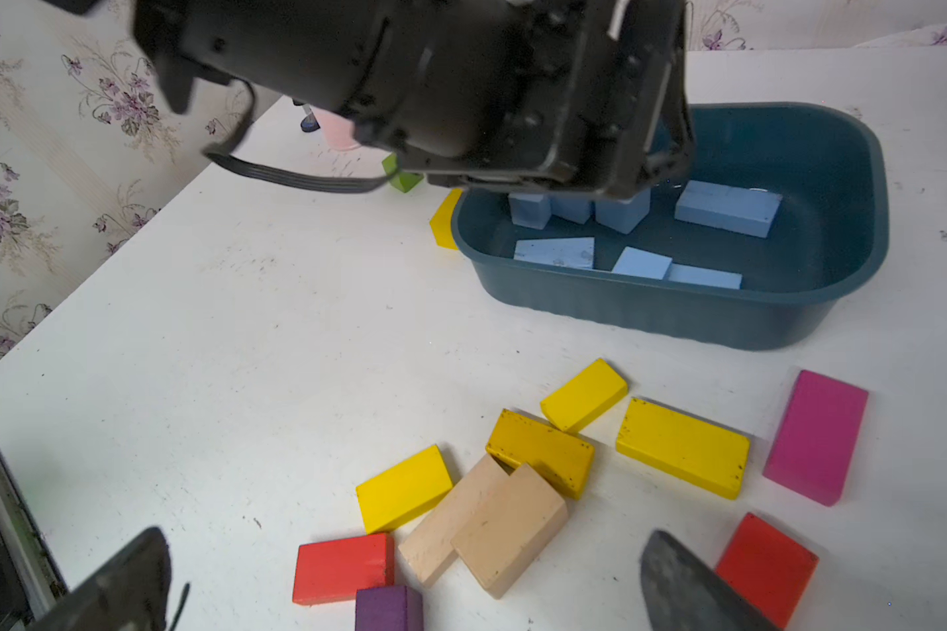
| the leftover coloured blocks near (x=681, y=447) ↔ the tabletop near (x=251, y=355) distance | 0.350 m |
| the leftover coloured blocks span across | 0.034 m |
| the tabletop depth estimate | 0.424 m |
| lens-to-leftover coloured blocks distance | 0.249 m |
